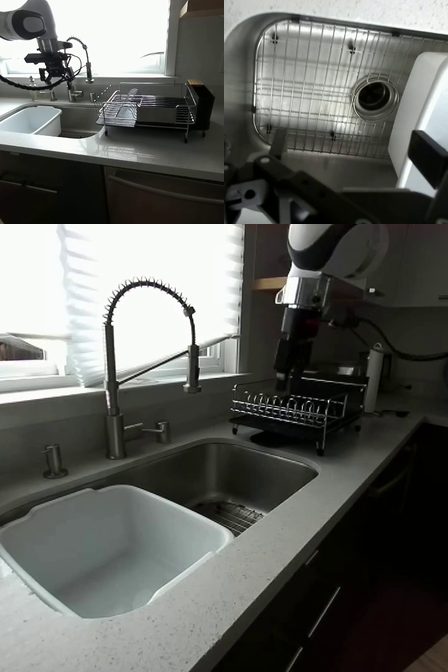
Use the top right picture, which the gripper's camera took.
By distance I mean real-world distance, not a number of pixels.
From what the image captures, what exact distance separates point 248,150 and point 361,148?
328mm

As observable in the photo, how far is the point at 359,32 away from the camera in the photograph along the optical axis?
1.811 feet

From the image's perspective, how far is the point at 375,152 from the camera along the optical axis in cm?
71.1

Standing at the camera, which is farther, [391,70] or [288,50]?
[391,70]

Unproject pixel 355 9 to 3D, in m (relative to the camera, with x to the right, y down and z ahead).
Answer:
(0.027, -0.141, 0.322)

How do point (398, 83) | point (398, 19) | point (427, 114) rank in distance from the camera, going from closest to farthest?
1. point (398, 19)
2. point (427, 114)
3. point (398, 83)

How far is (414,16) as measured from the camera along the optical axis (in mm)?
337

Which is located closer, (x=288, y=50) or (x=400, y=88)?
(x=288, y=50)

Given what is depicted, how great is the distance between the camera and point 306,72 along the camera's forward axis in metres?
0.581

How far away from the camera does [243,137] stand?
57.4 centimetres

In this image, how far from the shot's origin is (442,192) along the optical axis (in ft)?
0.307

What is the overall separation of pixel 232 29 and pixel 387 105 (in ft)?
1.509

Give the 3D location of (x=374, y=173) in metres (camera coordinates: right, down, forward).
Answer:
(0.108, 0.173, 0.667)

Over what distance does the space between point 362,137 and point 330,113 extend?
0.410 feet

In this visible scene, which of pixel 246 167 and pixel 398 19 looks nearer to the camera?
pixel 246 167

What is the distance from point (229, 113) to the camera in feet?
1.403

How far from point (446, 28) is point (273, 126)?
46.1 cm

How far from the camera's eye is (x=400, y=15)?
0.334 metres

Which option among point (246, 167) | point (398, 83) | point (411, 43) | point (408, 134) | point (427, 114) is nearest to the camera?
point (246, 167)

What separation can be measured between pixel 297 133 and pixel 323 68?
0.199 m

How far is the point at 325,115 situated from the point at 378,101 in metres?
0.152

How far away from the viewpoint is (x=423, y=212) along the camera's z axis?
0.297 ft

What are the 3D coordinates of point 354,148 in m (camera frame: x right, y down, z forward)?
(0.054, 0.108, 0.697)
